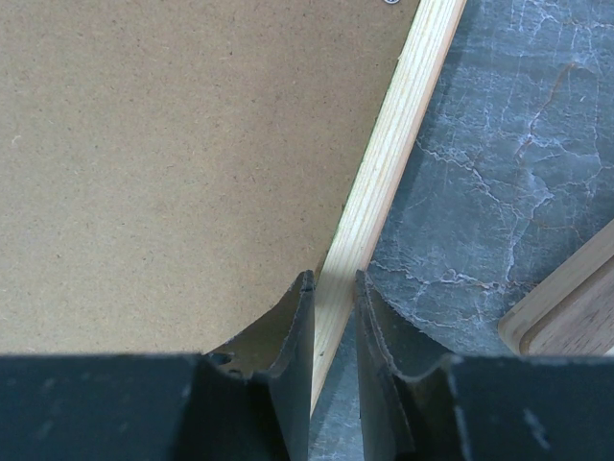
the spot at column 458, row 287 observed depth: 0.17 meters
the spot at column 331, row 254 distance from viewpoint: 0.15 meters
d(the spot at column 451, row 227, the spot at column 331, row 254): 0.05 meters
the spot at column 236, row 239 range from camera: 0.16 meters
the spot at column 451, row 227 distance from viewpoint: 0.16 meters
